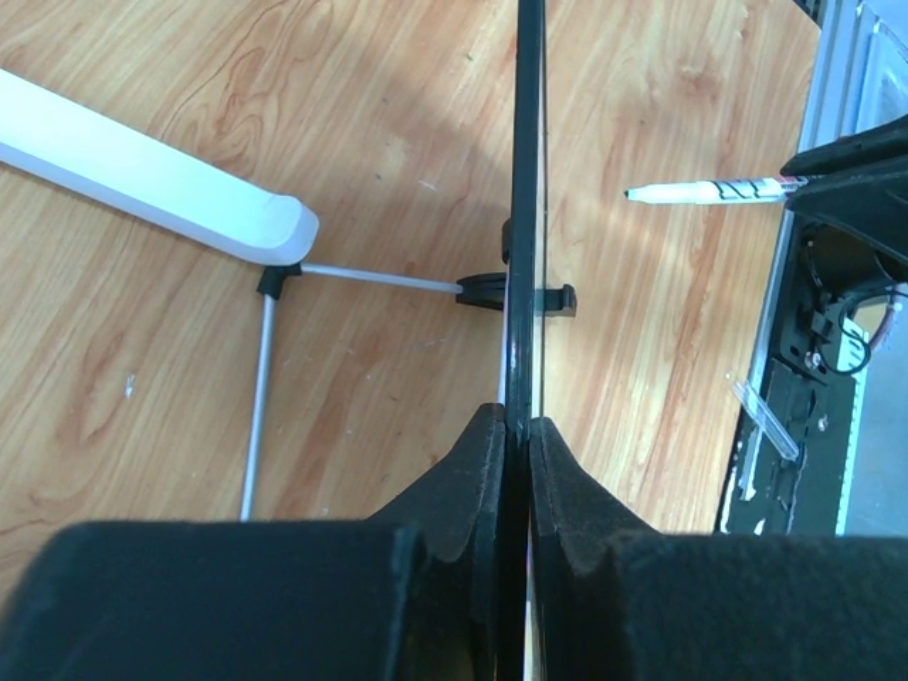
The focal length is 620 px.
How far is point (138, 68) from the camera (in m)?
0.281
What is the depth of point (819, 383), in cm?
48.7
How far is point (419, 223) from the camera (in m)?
0.341
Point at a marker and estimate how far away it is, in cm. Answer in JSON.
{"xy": [752, 190], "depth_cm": 26.1}
